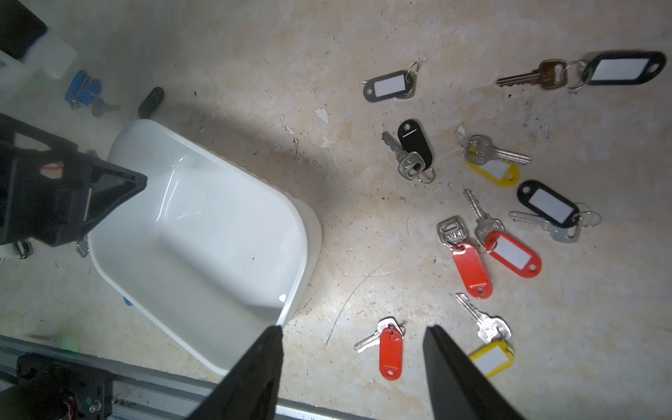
Input: Were the photo reflected across its horizontal midline, where would the key at (549, 76) end up, right or left?
a: right b: left
Output: a: right
Input: If you slide a card upward over the picture from the bottom, which of the key at (549, 76) or the red tag at (507, 250) disappears sooner?
a: the key b: the red tag
Output: b: the red tag
Input: In a y-up frame laid over the photo, is the y component of the offset vector from the red tag at (507, 250) toward the key at (549, 76) negative or positive?
a: positive b: negative
Output: a: positive
